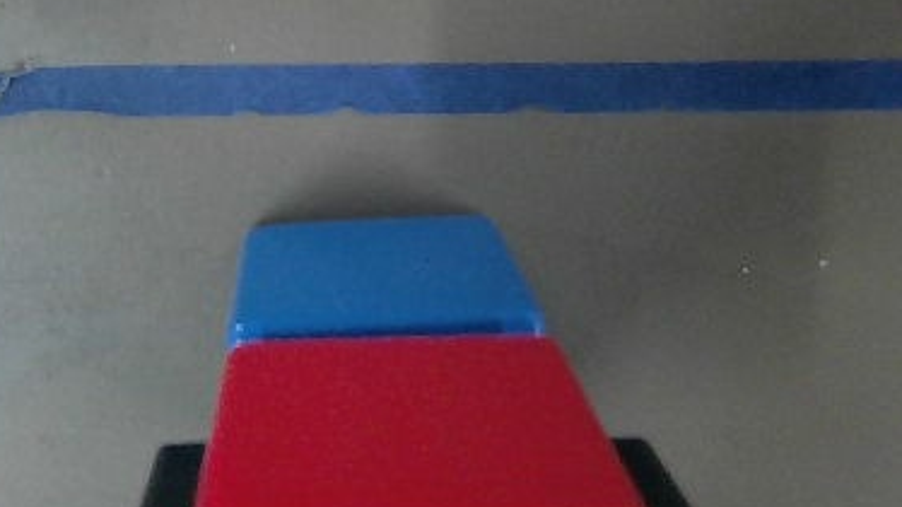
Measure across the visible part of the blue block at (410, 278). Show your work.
Physical size ≈ 4.7 cm
Edge pixels: (240, 285), (519, 274)
Apparent size = √((519 - 240)² + (285 - 274)²) = 279 px
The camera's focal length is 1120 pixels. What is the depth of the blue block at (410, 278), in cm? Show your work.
Depth = focal length · physical size / apparent size = 1120 · 4.7 / 279 = 18.9 cm
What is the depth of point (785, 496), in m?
0.233
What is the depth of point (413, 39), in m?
0.213
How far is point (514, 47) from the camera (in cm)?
21.4
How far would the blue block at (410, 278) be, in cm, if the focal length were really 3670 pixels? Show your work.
Depth = focal length · physical size / apparent size = 3670 · 4.7 / 279 = 61.8 cm
